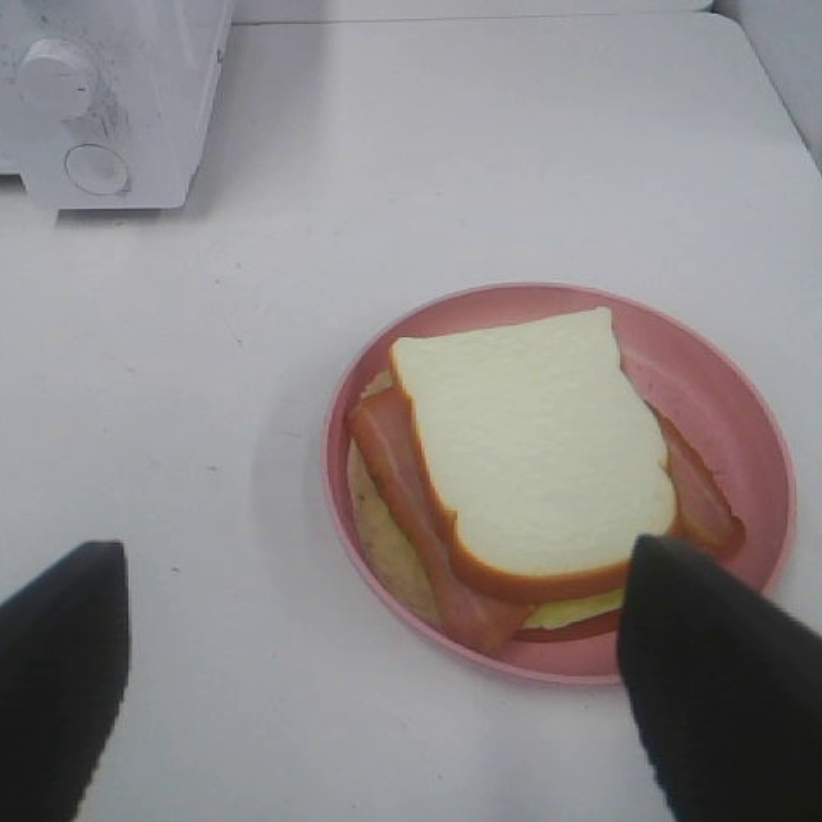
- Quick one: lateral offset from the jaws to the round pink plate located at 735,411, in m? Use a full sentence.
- I need to move sideways to line up with the round pink plate located at 735,411, and the move is 0.179 meters right.
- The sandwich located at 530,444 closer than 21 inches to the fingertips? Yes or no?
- yes
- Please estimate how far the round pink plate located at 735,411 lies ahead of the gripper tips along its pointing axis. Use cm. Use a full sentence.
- Counting only the direction the gripper points, the round pink plate located at 735,411 is ahead of the jaw tips by 27.4 centimeters.
